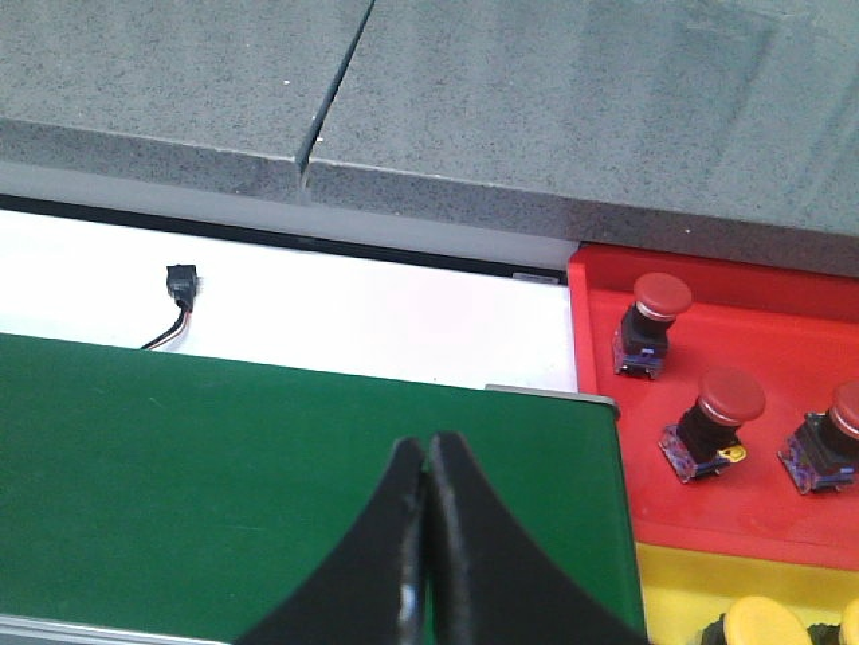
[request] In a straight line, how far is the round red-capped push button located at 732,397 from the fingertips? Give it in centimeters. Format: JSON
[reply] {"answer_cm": 31.9}
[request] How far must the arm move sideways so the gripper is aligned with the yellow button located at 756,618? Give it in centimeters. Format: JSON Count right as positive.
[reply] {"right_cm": 14.3}
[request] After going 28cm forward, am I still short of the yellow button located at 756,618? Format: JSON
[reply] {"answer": false}
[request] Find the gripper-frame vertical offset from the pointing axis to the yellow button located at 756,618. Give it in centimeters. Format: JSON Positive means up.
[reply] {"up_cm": -16.2}
